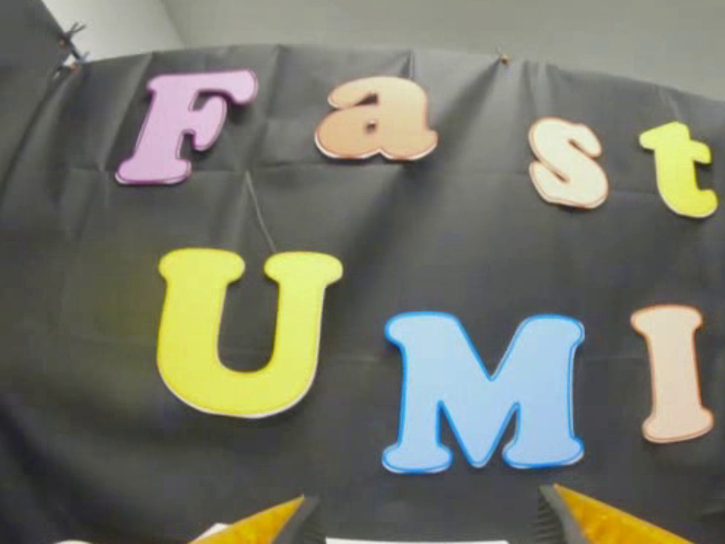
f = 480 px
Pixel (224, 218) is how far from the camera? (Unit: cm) About 89.6 centimetres.
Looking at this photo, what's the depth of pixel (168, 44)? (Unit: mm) About 2266 millimetres.
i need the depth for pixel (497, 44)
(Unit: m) About 2.221 metres.
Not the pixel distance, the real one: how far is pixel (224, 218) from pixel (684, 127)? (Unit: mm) About 1125 millimetres.
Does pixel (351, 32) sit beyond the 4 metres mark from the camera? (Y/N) N.
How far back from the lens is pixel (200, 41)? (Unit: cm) About 241.7 centimetres.
